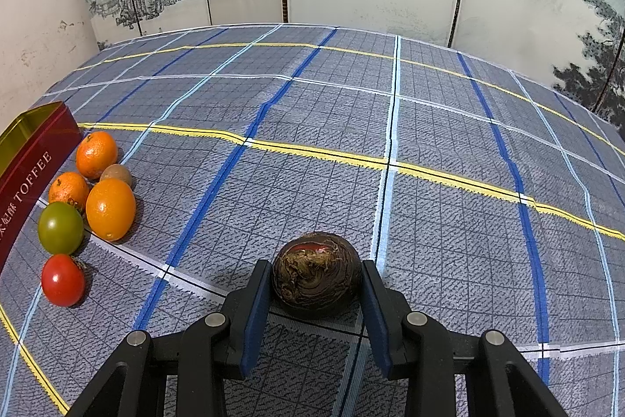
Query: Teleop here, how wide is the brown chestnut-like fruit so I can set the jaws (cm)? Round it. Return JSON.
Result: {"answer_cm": 4}
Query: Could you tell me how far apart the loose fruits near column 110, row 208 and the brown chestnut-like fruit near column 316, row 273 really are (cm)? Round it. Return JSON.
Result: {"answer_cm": 12}
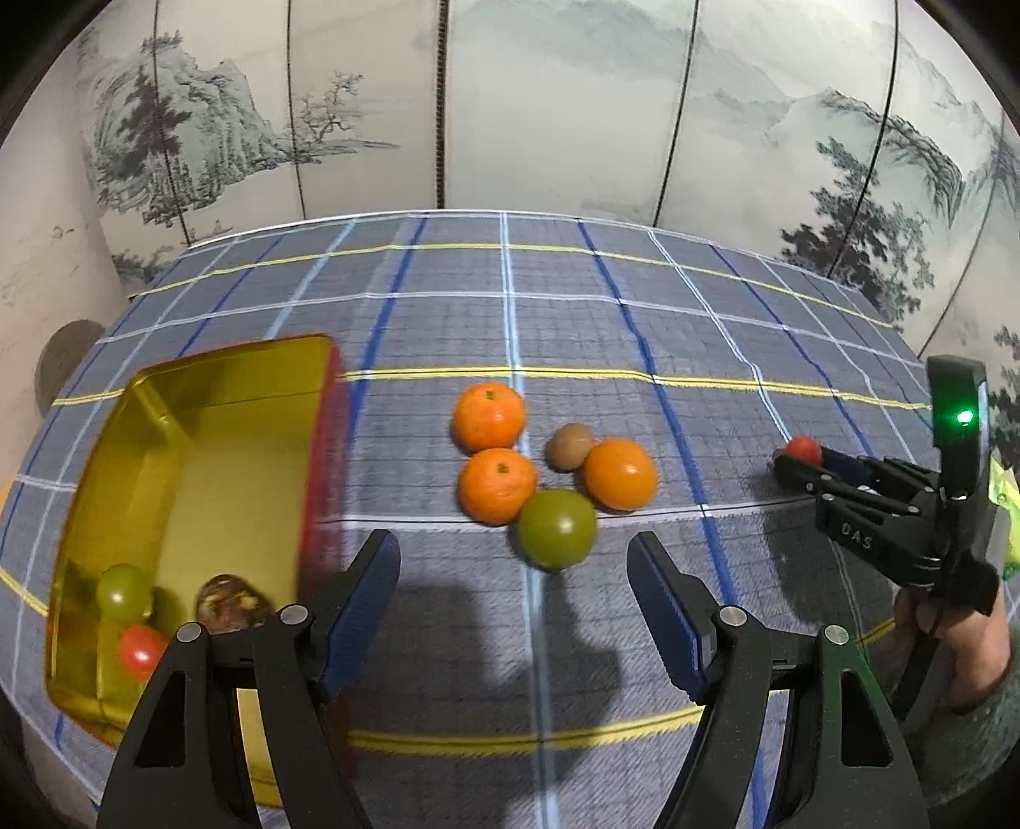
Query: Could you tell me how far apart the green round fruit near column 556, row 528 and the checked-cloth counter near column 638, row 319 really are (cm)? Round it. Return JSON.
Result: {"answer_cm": 23}
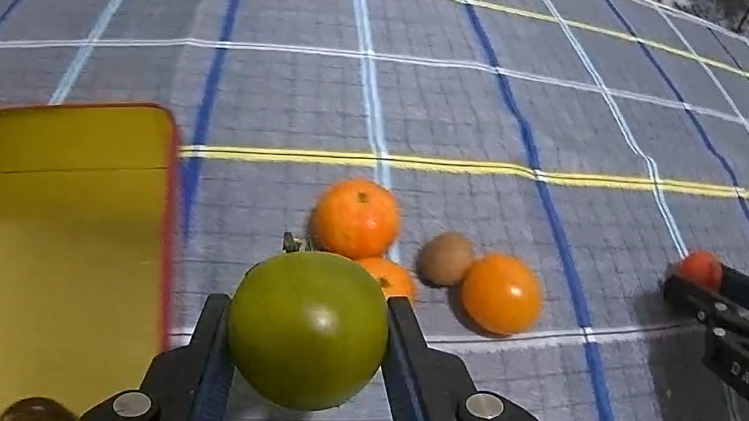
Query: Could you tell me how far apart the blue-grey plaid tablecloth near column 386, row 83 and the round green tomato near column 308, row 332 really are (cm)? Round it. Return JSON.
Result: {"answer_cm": 27}
